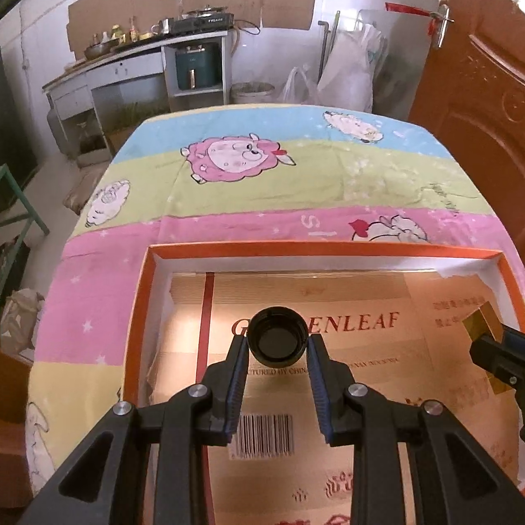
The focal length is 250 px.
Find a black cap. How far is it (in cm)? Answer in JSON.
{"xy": [277, 333], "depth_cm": 12.5}
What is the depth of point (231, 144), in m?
0.28
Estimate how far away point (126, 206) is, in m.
0.22
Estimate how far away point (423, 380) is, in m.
0.14
